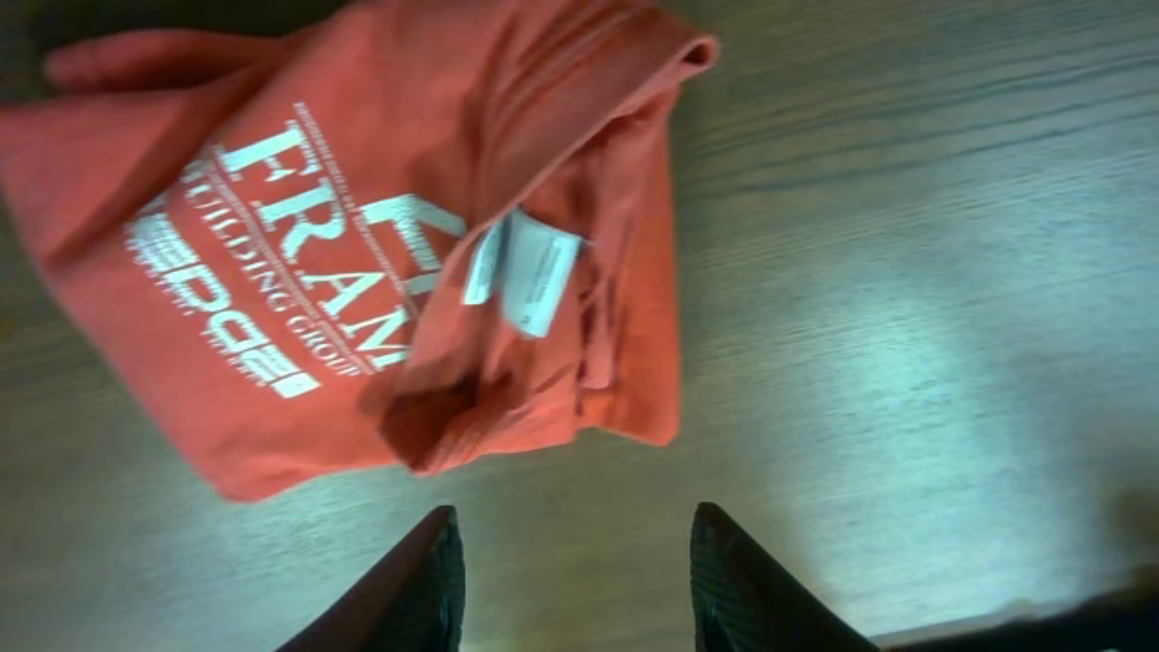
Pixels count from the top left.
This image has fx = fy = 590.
Query: I'm curious, is the white tag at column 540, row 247 wider than 1.5 inches?
[A] Yes [B] No
Result: B
Query: In the picture, would the white tag be moved right or left to get to the orange-red fabric at column 263, row 183?
[A] left [B] right
Result: A
